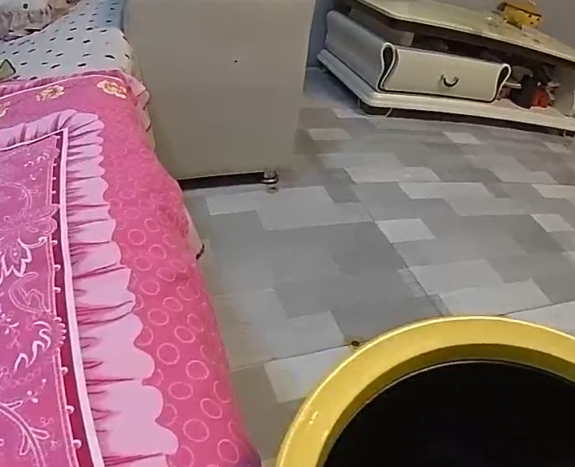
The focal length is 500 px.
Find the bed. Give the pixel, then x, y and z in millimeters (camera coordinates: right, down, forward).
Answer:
[14, 305], at (-190, 36, 303)

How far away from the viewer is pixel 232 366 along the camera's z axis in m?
0.914

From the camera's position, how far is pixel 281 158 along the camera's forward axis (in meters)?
1.422

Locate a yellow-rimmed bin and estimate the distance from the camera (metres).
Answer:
(312,449), 0.208 metres

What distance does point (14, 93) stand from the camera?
62.2 cm

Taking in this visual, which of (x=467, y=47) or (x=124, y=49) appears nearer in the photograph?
(x=124, y=49)

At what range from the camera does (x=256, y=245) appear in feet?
4.007

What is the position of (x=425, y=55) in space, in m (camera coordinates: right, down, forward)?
(0.514, -0.747, 1.871)

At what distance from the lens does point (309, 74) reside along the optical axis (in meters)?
2.356

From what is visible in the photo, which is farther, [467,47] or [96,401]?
[467,47]

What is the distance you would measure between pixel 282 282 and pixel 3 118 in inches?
28.42

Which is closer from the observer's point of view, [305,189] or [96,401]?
[96,401]

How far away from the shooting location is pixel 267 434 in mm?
798

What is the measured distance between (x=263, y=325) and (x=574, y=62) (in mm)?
2057

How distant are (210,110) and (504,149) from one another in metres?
1.325

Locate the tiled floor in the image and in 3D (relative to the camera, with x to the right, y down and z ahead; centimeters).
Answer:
[553,256], at (80.5, 4.4, 136.1)

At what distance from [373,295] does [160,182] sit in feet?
2.438

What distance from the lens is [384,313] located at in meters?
1.071

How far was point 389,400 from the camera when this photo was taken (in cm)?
25.9

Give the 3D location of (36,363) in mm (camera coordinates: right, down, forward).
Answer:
(-155, 67, 266)
